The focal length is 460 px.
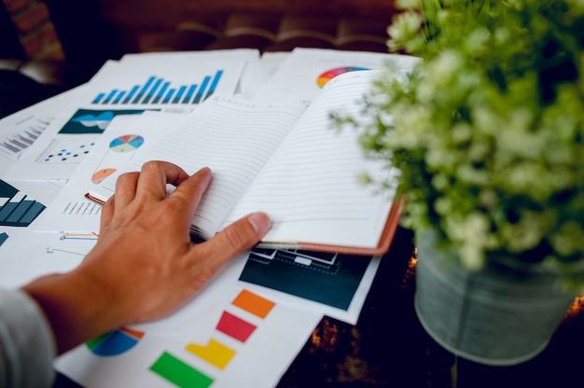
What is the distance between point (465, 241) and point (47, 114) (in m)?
0.96

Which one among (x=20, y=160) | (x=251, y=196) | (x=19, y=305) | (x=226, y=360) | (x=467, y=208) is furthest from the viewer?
(x=20, y=160)

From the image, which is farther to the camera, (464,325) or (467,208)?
(464,325)

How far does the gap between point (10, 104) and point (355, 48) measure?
33.5 inches

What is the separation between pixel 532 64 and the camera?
36cm

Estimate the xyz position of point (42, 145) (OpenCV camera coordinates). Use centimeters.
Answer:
(-47, -9, 88)

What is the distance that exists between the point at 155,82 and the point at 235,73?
0.19 m

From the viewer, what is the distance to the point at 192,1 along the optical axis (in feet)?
5.53

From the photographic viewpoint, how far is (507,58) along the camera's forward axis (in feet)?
1.17

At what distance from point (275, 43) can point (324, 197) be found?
90cm

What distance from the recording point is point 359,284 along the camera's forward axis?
0.55m

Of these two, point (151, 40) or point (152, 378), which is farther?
point (151, 40)

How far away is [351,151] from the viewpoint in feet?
1.95

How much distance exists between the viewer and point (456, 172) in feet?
1.05

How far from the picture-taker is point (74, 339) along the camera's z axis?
0.45 m

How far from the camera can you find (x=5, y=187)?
0.78 m

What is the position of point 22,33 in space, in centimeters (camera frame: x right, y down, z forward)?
(-93, -56, 160)

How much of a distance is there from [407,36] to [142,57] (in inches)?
38.0

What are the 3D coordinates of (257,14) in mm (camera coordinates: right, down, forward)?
(-108, -572, 1479)

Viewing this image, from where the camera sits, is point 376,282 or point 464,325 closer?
point 464,325

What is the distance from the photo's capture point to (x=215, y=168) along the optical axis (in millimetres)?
706

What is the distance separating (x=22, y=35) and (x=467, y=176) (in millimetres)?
1748

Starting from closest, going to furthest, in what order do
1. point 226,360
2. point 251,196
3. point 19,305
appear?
point 19,305
point 226,360
point 251,196
